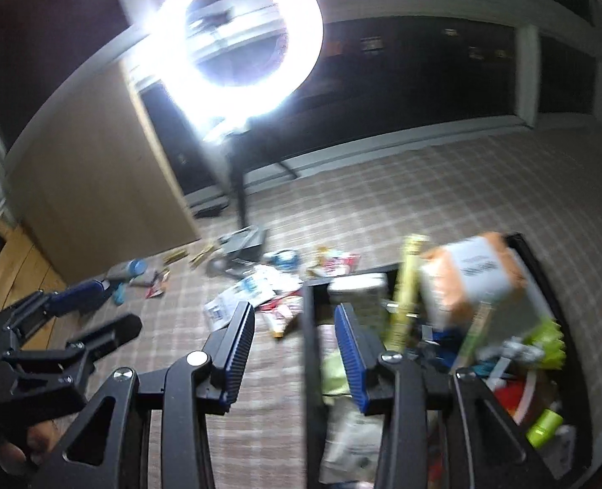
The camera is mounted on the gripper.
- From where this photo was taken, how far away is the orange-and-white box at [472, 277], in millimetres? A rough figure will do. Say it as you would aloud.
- Two hundred seventeen millimetres
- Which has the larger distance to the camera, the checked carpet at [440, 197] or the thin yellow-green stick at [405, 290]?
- The checked carpet
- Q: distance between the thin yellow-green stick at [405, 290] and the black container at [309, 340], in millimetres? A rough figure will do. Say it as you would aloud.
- One hundred twenty-one millimetres
